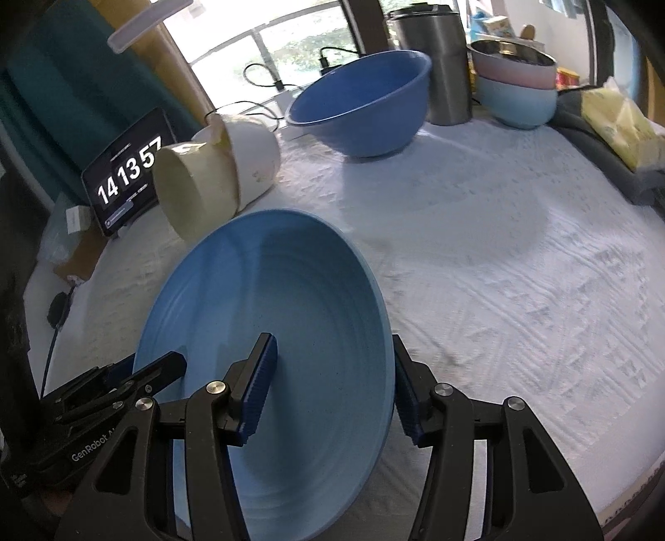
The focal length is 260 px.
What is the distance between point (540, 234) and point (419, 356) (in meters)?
0.131

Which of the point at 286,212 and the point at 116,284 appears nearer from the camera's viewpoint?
the point at 286,212

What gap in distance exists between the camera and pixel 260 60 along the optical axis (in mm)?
1314

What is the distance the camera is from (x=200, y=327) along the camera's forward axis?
170mm

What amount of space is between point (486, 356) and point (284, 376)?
0.366 feet

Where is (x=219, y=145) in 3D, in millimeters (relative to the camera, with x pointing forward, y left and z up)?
(222, 112, 129)

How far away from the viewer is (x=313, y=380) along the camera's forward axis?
11.7cm

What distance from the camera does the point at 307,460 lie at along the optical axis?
0.095m

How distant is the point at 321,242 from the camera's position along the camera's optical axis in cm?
13.6

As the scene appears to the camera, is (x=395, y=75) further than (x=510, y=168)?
Yes

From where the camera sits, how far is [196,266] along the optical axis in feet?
0.589

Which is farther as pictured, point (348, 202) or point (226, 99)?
point (226, 99)

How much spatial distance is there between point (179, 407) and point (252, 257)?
11.6 cm

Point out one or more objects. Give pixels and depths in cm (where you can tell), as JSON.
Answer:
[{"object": "steel canister", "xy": [437, 63]}, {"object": "yellow packet", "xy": [615, 121]}, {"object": "white tablecloth", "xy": [520, 271], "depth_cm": 13.6}]

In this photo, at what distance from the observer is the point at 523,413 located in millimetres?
56

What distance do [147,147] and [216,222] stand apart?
0.337 meters

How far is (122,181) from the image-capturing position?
14.44 inches

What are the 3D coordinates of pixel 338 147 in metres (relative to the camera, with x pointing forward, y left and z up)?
(0.235, -0.009, 0.125)
